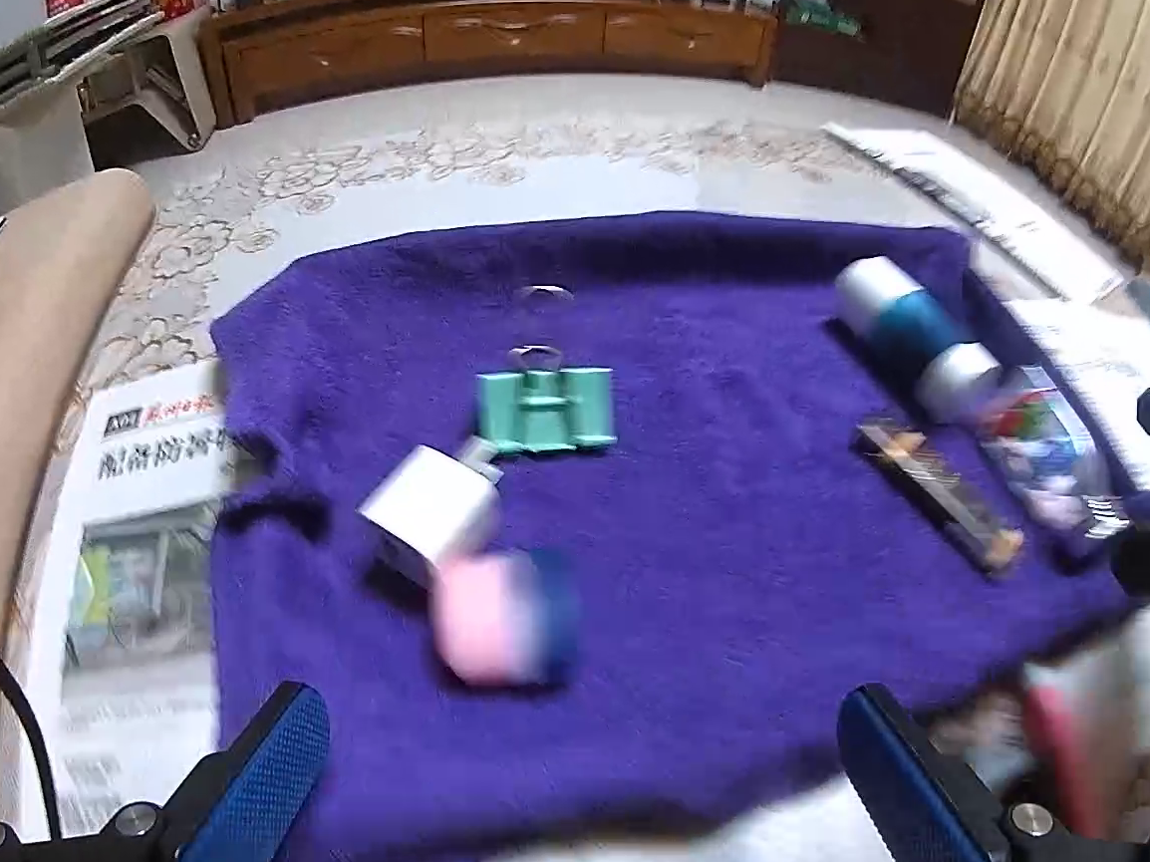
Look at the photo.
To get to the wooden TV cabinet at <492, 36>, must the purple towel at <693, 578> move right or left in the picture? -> Left
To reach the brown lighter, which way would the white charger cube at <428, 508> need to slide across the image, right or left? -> Right
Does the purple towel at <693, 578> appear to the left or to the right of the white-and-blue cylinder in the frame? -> Left
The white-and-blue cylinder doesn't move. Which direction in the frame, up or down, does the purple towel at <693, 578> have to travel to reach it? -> Up
